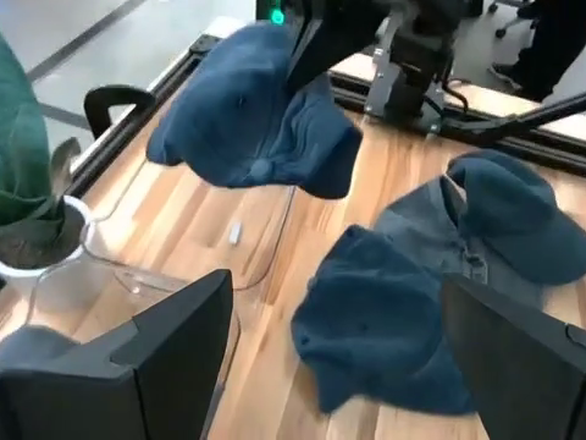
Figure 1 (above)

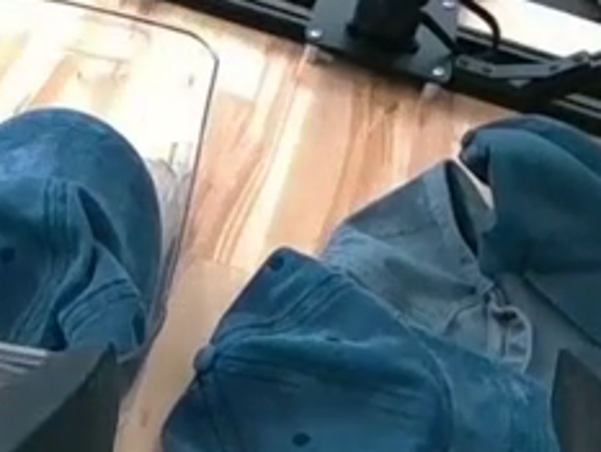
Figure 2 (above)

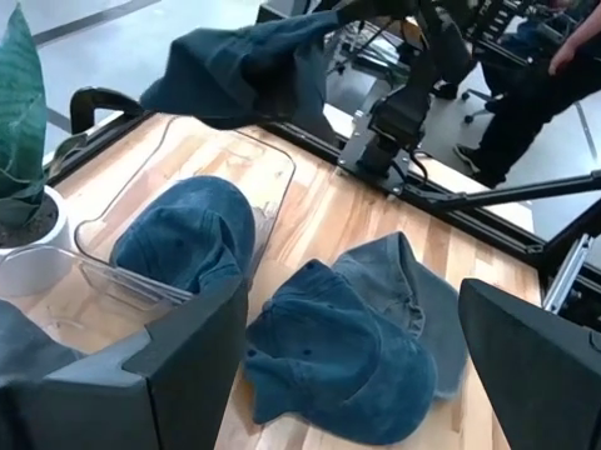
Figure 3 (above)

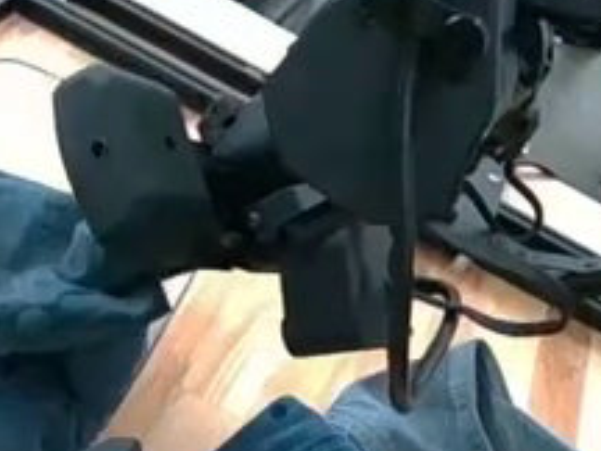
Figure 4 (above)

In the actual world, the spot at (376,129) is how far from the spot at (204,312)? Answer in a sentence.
Measured point to point, the spot at (376,129) and the spot at (204,312) are 0.363 metres apart.
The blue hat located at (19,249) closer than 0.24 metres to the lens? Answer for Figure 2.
no
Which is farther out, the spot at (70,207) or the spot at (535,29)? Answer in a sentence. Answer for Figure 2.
Of the spot at (70,207) and the spot at (535,29), the one farther from the camera is the spot at (535,29).
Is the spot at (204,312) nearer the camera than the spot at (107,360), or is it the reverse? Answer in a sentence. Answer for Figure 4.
Comparing the spot at (204,312) and the spot at (107,360), the smaller distance from the camera belongs to the spot at (107,360).
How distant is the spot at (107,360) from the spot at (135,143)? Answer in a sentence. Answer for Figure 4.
The estimated distance from the spot at (107,360) to the spot at (135,143) is 0.155 metres.
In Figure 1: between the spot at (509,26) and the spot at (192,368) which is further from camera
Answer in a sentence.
Of the spot at (509,26) and the spot at (192,368), the more distant from the viewpoint is the spot at (509,26).
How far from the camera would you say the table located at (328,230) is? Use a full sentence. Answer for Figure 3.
The distance between the camera and the table located at (328,230) comes out to 0.644 metres.
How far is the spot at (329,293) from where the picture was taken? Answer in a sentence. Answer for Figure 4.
Seen from the camera, the spot at (329,293) lies at a depth of 0.348 metres.
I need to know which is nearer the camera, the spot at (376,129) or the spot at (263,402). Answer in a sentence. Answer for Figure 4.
Comparing the spot at (376,129) and the spot at (263,402), the smaller distance from the camera belongs to the spot at (376,129).
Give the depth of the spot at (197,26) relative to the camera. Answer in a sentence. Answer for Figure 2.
The spot at (197,26) lies at roughly 0.739 metres from the camera.
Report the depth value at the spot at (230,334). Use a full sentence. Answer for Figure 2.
The distance between the camera and the spot at (230,334) comes out to 0.476 metres.
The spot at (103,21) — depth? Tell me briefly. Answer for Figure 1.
The camera depth at the spot at (103,21) is 2.509 metres.
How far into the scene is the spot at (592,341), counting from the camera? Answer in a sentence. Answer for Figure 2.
The camera sees the spot at (592,341) at a depth of 0.566 metres.
